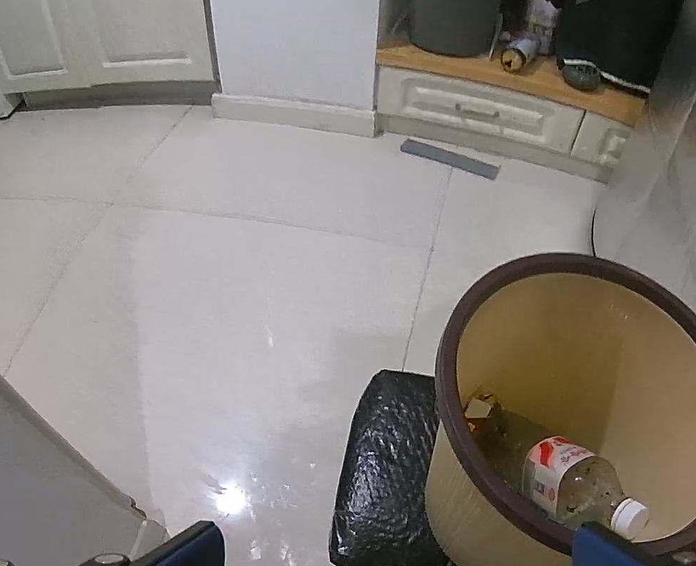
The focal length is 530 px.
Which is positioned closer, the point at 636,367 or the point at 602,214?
the point at 636,367

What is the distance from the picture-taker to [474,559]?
16.69 inches

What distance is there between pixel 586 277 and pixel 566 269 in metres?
0.02

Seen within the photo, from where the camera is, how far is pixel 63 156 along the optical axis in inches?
54.32

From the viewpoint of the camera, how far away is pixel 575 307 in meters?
0.42

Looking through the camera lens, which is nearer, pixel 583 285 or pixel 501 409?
pixel 583 285

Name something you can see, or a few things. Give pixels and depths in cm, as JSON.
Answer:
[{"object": "grey bucket", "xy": [453, 4], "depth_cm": 105.5}, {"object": "black wrapped block", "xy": [386, 475], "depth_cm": 54.0}, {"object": "wooden shelf", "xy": [435, 61], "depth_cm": 115.4}, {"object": "bottle", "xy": [577, 475], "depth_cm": 39.6}, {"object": "trash bin", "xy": [669, 383], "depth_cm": 39.2}, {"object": "tiled floor", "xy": [230, 312], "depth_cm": 98.7}]

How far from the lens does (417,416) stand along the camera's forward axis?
584mm

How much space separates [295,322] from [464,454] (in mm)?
697

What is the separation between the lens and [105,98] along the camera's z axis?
152.5cm

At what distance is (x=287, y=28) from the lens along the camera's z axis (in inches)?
46.26

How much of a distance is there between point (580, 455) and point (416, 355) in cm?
51.1

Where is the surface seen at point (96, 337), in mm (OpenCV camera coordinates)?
(-498, 85, 961)

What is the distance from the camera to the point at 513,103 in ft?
3.81

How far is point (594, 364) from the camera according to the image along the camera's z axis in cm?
45.7

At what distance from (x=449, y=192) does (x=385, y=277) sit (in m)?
0.31

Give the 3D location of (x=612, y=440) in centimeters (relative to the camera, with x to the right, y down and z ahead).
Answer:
(27.5, 15.5, 47.9)

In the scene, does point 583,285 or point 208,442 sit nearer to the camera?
point 583,285
